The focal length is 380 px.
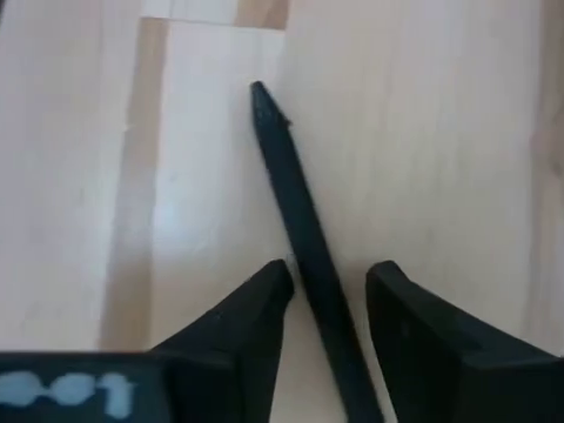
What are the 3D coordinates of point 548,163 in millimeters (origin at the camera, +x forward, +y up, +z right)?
(111, 14, 80)

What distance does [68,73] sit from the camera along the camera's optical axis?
0.099 m

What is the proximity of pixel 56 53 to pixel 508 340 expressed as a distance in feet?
0.393

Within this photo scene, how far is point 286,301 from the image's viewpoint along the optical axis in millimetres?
100

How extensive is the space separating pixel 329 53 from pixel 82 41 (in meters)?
0.067

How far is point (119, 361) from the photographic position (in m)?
0.036

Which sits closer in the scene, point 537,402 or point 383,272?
point 537,402

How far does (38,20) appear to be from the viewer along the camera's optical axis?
9.9 centimetres

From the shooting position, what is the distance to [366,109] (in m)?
0.110

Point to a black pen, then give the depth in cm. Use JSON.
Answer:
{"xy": [294, 212], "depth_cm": 10.7}

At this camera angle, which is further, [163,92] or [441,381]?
[163,92]

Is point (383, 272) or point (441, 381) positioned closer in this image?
point (441, 381)

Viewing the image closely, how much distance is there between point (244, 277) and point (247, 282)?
16mm

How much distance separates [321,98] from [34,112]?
3.00 inches

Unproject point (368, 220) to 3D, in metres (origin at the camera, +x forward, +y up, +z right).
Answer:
(0.110, -0.003, 0.025)

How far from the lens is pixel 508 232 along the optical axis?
11.1cm

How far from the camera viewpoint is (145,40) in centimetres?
10.7

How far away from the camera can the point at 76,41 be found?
0.326ft
